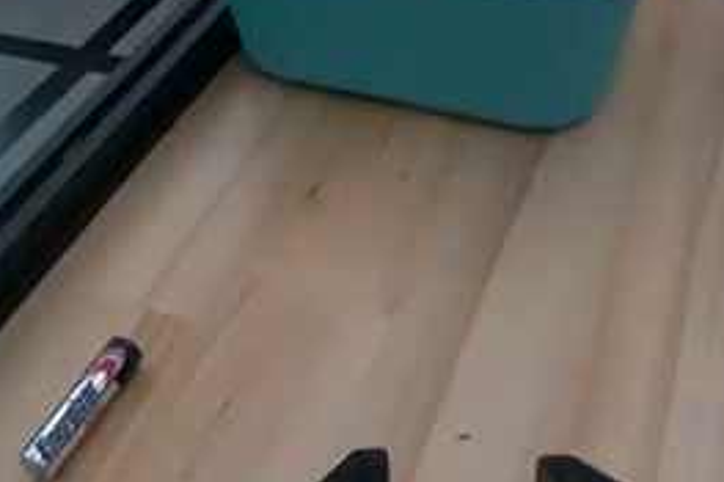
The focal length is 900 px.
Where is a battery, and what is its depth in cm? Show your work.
Position in the image: (75, 417)
Endpoints: (31, 472), (133, 342)
Apparent span = sqrt((133 - 31)^2 + (472 - 342)^2) = 165 px
Real span: about 4.3 cm
Depth = focal length * real span / apparent span = 900 * 4.3 / 165 = 23.5 cm
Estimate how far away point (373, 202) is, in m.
0.29
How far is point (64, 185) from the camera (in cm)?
27.7
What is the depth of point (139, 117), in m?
0.30
